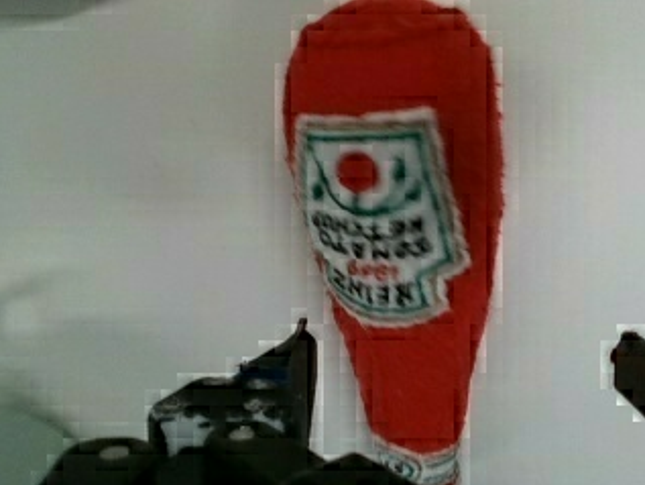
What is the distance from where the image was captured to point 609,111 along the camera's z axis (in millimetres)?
218

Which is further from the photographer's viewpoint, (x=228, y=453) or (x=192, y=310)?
(x=192, y=310)

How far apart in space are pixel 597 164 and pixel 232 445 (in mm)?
174

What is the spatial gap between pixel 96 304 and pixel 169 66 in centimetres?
8.8

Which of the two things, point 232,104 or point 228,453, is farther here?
point 232,104

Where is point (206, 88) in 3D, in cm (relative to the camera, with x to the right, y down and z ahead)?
(-4.1, -5.4, 22.1)

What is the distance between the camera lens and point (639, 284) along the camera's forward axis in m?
0.218

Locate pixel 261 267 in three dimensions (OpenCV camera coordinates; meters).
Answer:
(-0.022, 0.009, 0.225)

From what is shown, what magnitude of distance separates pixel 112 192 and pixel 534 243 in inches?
5.88

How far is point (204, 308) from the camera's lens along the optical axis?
22.6 centimetres

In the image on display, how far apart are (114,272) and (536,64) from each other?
0.165 meters

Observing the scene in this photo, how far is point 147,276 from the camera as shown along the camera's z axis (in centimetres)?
22.5

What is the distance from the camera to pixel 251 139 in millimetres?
222

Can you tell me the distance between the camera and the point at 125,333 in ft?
0.750

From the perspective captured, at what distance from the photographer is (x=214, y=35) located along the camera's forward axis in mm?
221

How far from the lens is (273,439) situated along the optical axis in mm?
101

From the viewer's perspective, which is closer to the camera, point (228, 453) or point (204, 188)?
point (228, 453)

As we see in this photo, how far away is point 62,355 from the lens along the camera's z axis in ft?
0.759

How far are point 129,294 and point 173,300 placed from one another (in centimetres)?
1.6

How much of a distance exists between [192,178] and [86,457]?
0.137 m

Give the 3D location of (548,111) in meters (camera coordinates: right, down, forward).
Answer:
(0.079, -0.046, 0.218)
